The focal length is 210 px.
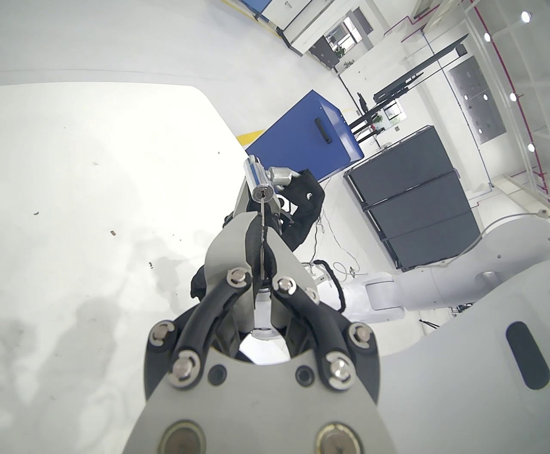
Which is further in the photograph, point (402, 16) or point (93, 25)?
point (402, 16)

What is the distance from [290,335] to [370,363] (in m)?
0.03

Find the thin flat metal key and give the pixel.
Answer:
(262, 209)

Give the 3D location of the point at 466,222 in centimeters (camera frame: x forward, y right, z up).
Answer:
(308.8, 324.8, 12.4)

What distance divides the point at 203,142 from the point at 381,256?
3963mm

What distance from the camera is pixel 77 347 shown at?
25.0cm

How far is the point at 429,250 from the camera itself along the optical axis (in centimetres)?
354.2

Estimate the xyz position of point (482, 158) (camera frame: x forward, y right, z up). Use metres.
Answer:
(4.470, 5.198, 1.712)

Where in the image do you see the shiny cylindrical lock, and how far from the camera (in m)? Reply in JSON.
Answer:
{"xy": [257, 173], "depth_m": 0.186}

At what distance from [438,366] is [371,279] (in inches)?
9.39

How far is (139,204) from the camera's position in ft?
1.27

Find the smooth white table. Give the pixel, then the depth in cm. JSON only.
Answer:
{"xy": [108, 172], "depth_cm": 36.7}

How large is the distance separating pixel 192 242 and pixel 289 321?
0.39 metres

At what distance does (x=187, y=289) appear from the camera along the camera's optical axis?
0.39 meters

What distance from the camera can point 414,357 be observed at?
0.28 m

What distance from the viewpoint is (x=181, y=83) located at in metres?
1.64

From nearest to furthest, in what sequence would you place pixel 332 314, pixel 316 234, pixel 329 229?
pixel 332 314, pixel 316 234, pixel 329 229

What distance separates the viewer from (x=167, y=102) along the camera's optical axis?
548mm

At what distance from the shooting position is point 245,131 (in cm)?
201.9

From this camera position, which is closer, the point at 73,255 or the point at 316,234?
the point at 73,255
